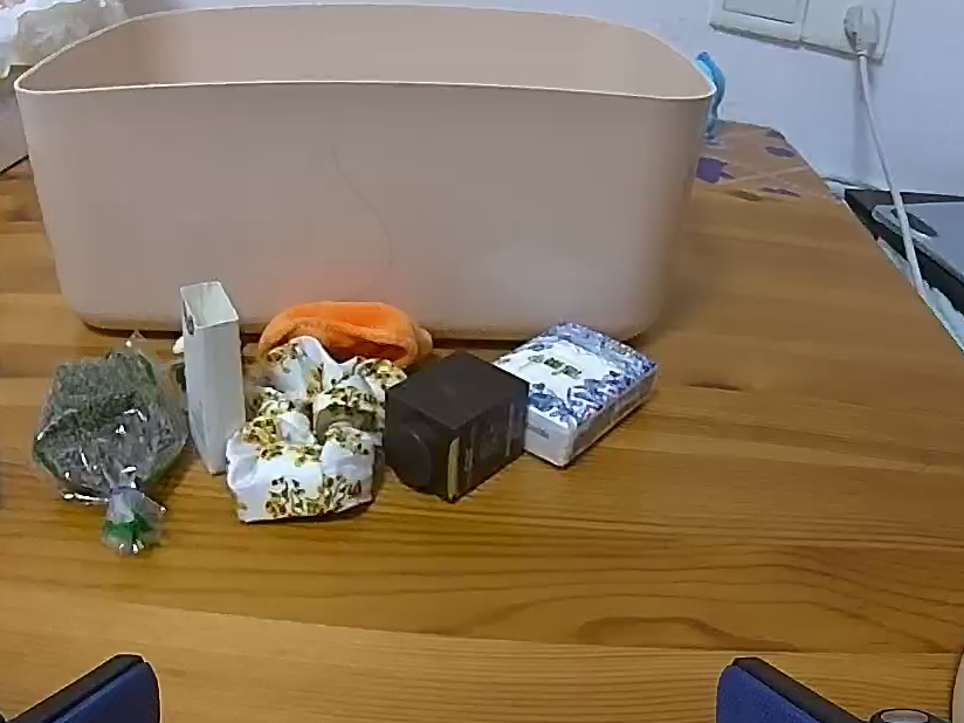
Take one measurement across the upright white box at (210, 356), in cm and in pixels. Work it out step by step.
Physical size ≈ 6.7 cm
Endpoints: (205, 281), (219, 472)
Size in the image = √((219 − 205)² + (472 − 281)²) = 192 px
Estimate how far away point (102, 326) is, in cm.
37.4
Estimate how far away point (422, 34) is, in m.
0.46
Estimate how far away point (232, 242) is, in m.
0.34
